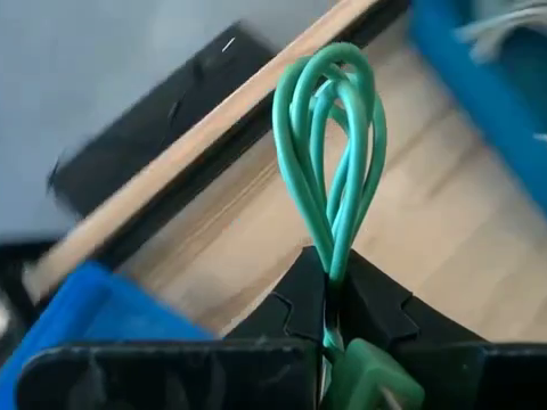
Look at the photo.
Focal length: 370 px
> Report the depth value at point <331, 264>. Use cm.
Depth: 9.0 cm.
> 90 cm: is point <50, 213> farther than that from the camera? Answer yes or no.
Yes
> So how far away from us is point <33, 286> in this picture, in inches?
Estimated at 11.5 in.
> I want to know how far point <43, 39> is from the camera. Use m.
Estimated at 1.189 m.
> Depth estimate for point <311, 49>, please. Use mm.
It's roughly 319 mm from the lens.
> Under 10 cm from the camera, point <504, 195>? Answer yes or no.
No
